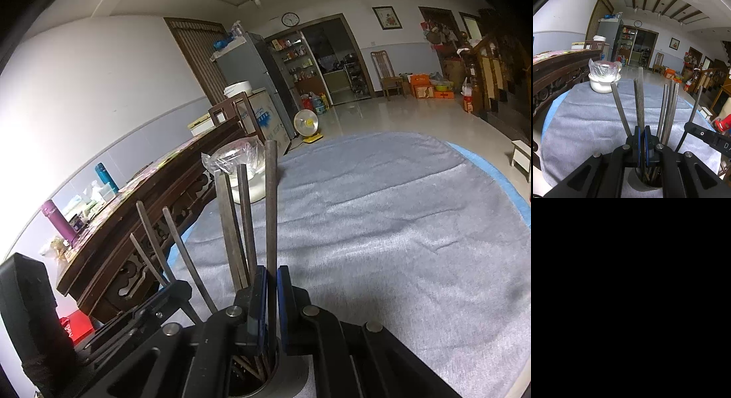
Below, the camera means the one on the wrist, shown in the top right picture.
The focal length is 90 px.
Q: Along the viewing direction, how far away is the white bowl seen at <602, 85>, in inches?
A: 17.4
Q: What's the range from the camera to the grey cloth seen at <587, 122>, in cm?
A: 29.4
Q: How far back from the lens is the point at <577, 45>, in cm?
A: 127.9
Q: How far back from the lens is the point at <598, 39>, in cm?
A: 182.7
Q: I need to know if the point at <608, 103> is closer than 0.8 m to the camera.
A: yes
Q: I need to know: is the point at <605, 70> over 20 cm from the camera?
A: yes
